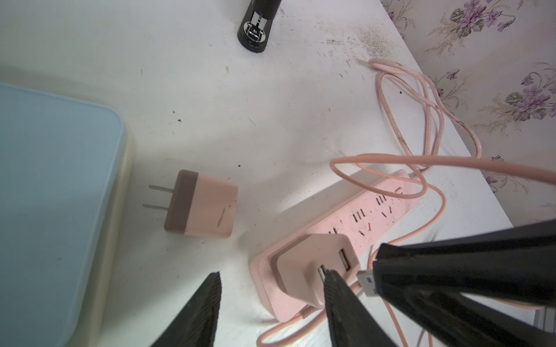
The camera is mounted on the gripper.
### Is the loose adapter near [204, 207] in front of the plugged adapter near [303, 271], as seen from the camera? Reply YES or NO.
NO

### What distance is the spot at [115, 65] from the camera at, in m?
From the lens, the spot at [115, 65] is about 0.166 metres away.

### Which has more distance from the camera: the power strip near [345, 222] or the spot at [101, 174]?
Of the spot at [101, 174] and the power strip near [345, 222], the one sitting further away is the power strip near [345, 222].

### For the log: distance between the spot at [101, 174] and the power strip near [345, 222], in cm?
As the crow flies, the spot at [101, 174] to the power strip near [345, 222] is 18.8 centimetres.

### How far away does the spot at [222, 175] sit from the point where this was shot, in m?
The spot at [222, 175] sits 0.177 metres from the camera.

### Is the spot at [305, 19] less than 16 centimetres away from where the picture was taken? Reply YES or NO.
NO

